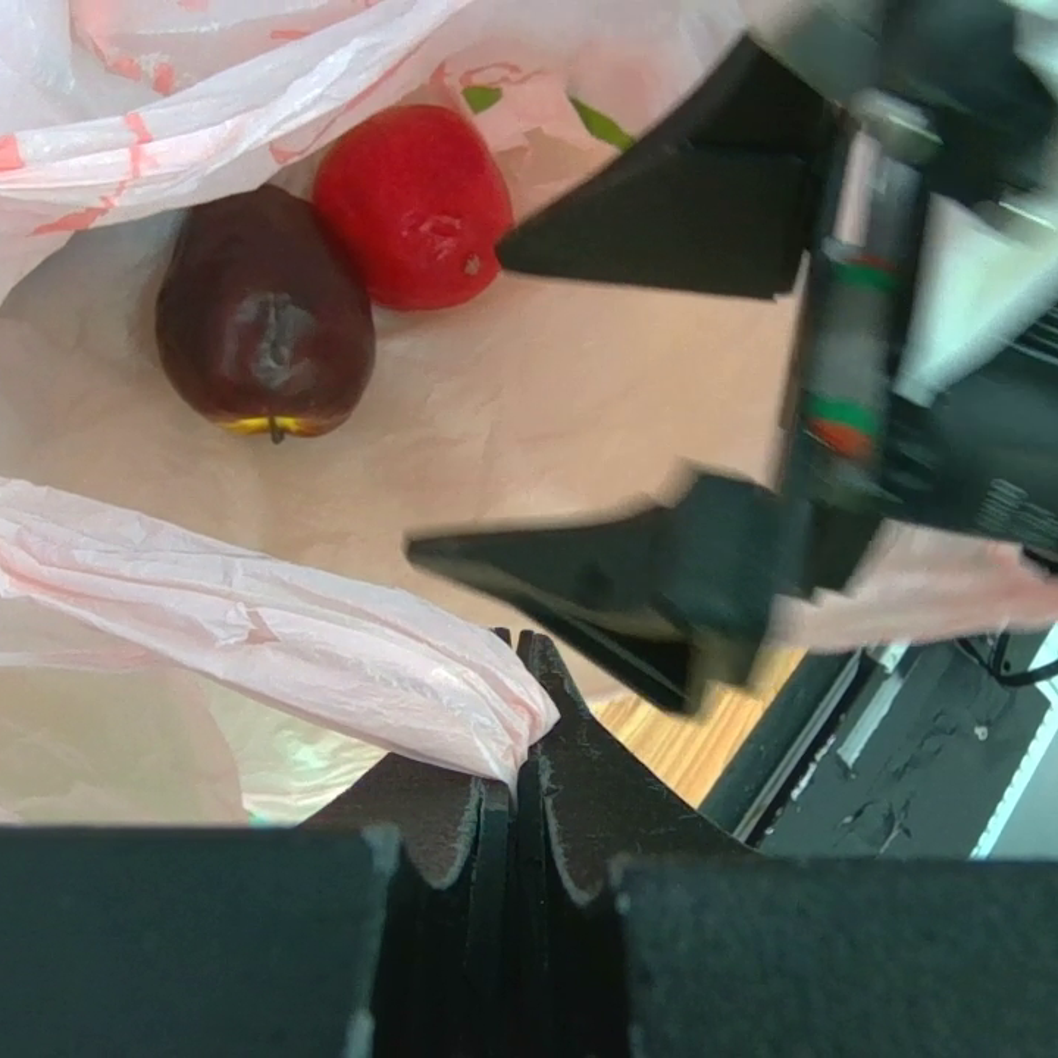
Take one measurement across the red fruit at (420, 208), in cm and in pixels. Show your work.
True size ≈ 6.3 cm
Opposite edges: (349, 252), (494, 164)
Size in the image = √((494 - 349)² + (252 - 164)²) = 170 px
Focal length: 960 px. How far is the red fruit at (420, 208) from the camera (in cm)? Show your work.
Distance = focal length · true size / size in the image = 960 · 6.3 / 170 = 35.6 cm
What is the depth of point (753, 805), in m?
0.469
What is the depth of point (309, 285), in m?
0.320
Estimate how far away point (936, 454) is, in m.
0.160
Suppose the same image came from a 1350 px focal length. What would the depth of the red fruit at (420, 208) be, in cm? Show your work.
Distance = focal length · true size / size in the image = 1350 · 6.3 / 170 = 50.0 cm
